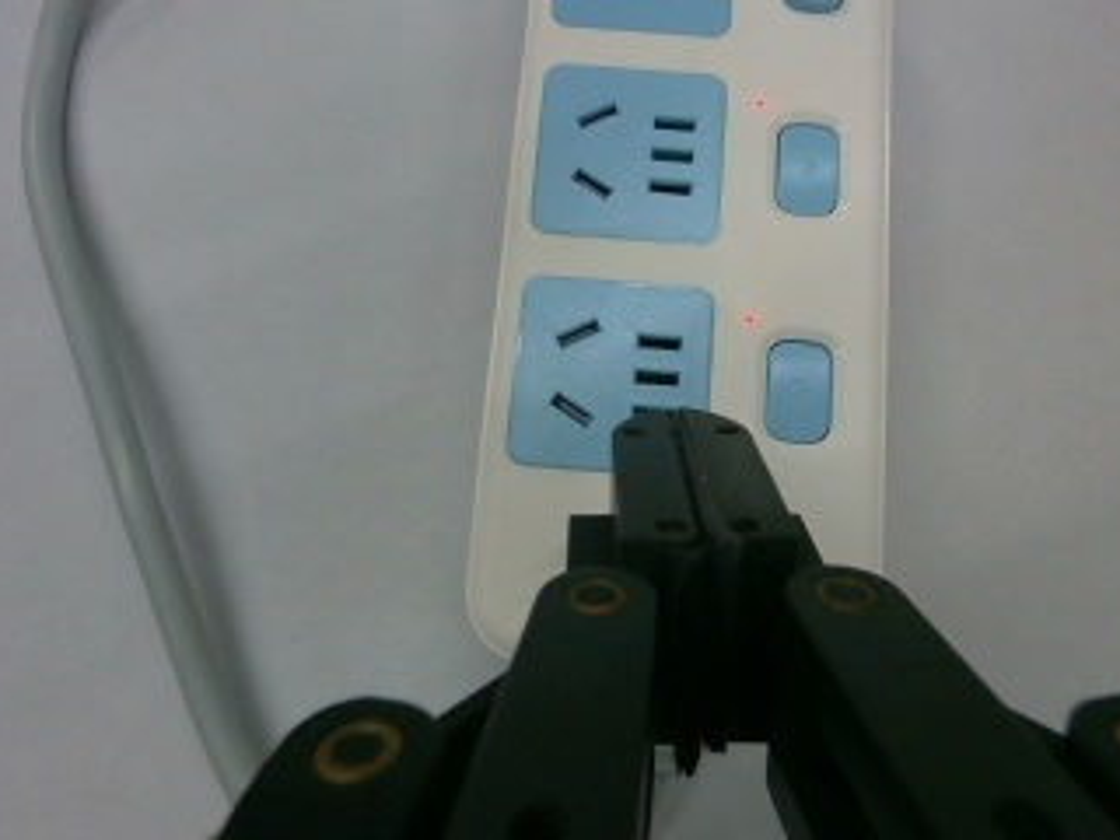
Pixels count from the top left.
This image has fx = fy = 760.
Roughly how far is the small blue switch at (x=799, y=362) from the power strip at (x=691, y=271) in the actual scene?
approx 0.025 metres
I need the length of the small blue switch at (x=799, y=362).
About 0.018 metres.
The small blue switch at (x=799, y=362): how wide?
It measures about 0.011 metres.
How much distance separates the camera from the small blue switch at (x=799, y=362)?
Depth: 0.134 metres.
